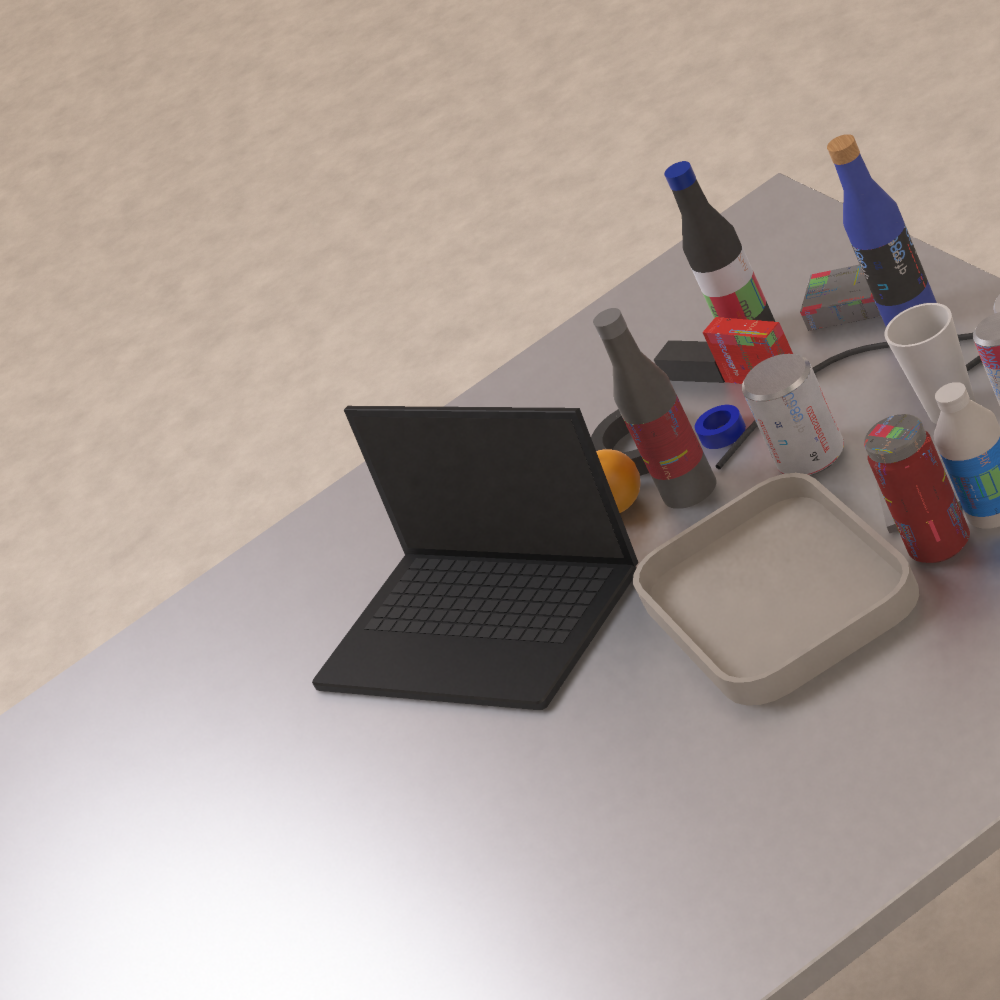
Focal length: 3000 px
Q: How much is the distance from the bottle at (878, 235) to the box at (743, 345)?
A: around 0.19 m
Q: The spot at pixel (820, 466): more than 1.9 m from the lens or not? True or false?
A: true
Q: Looking at this photo, what's the depth of the bottle at (878, 235)?
A: around 3.13 m
Q: From the camera's point of view, is the jar at (916, 488) more than 1 m away? True or false?
A: true
Q: Tell me the distance from the viewpoint to the box at (743, 345).
A: around 3.21 m
Q: What's the range from the camera to the spot at pixel (851, 681)?
A: around 2.79 m
Q: What distance is there between the jar at (916, 488) and the spot at pixel (820, 466)?
A: around 0.25 m
Q: What's the length of the vector from the spot at pixel (874, 717) to the spot at pixel (981, 373)?
A: around 0.50 m
